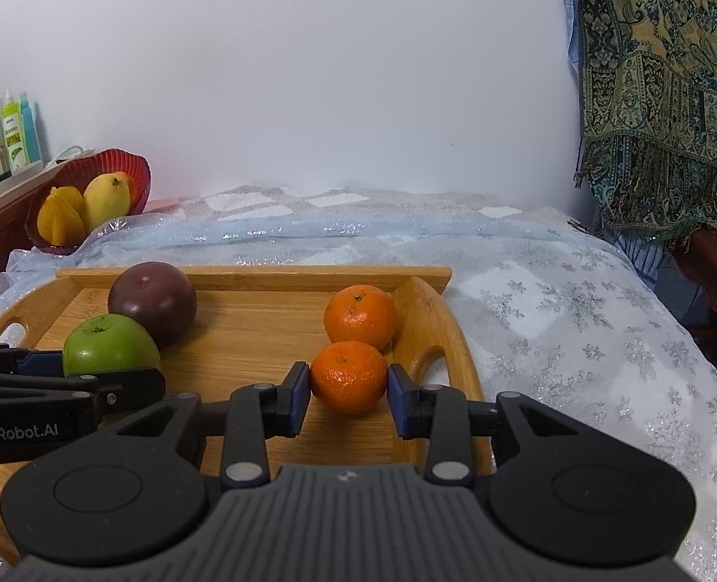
In this picture, how far from the camera is the spot at pixel (155, 60) in cm?
46.1
What's the 3D distance the spot at pixel (592, 221) to the tangerine seen at (348, 376) in cm?
65.5
From the camera, how far is the sparkly cloth seen at (567, 314) in cm?
24.8
How far does the spot at pixel (384, 432) lie from the point of view of this shot in cm?
16.3
What's the camera's distance to the tangerine seen at (348, 376) in cm?
13.4
